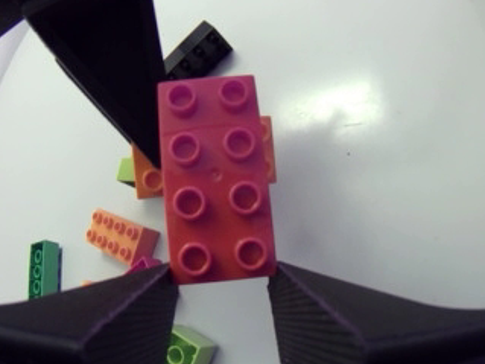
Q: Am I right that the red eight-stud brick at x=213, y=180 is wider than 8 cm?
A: nope
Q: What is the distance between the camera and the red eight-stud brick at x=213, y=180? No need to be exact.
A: About 10 cm.
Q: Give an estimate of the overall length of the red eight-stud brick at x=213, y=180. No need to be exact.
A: It measures roughly 6 cm.
